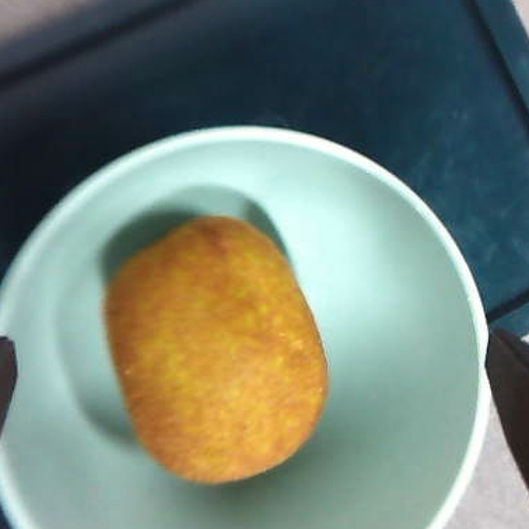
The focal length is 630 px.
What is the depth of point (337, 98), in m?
0.22
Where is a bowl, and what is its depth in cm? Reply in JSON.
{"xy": [388, 459], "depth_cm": 18.4}
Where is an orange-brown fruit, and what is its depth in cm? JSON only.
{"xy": [220, 361], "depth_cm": 16.6}
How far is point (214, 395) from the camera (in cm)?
16.6
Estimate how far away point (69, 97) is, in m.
0.21
